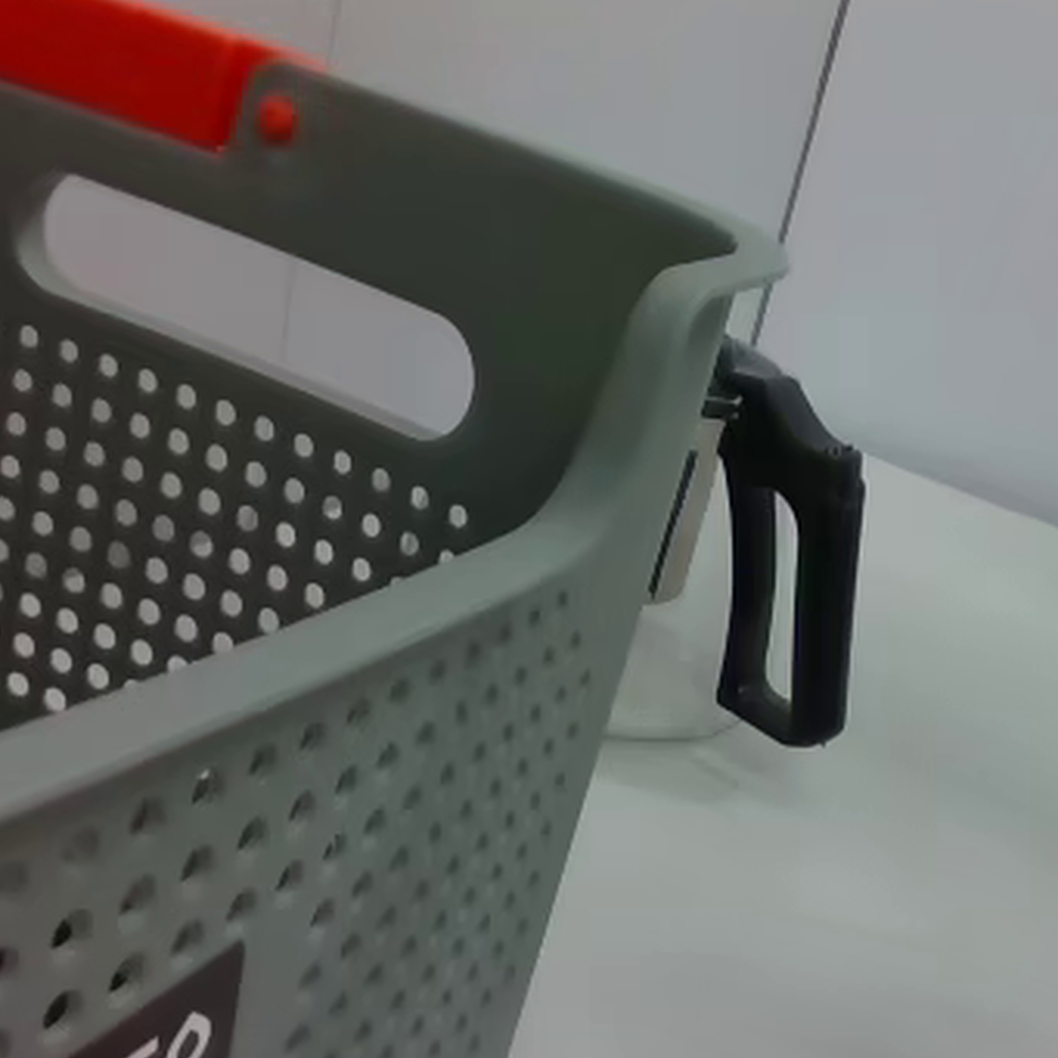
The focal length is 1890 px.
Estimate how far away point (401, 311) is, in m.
0.699
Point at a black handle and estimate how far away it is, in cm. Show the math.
Location: (777, 445)
Edges: (785, 378), (797, 747)
Apparent size = √((797 - 785)² + (747 - 378)²) = 369 px
Actual size ≈ 10.9 cm
Distance = focal length × actual size / apparent size = 1890 × 10.9 / 369 = 55.8 cm
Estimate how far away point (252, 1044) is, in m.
0.249
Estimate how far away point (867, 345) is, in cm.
96.0
